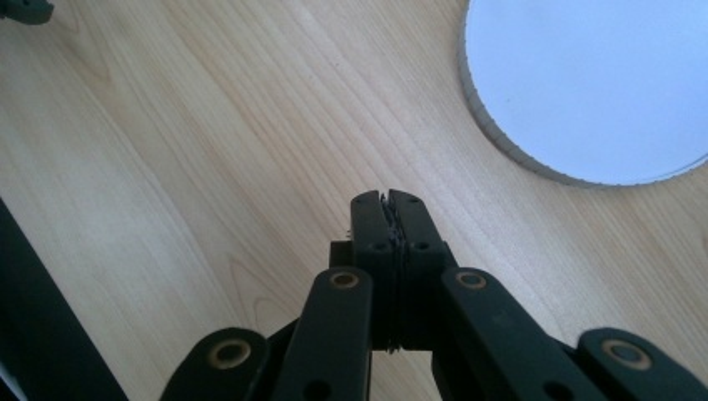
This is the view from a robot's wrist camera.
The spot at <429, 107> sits 22.1 centimeters from the camera.
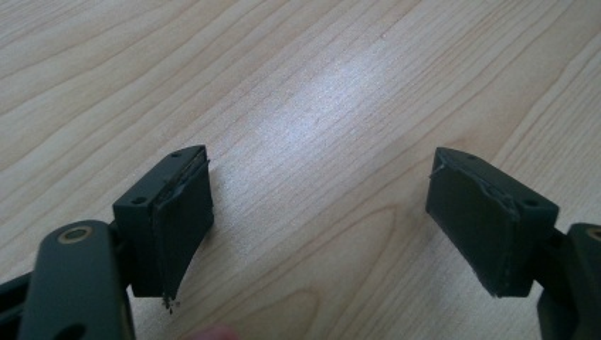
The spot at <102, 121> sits 10.8 centimeters from the camera.
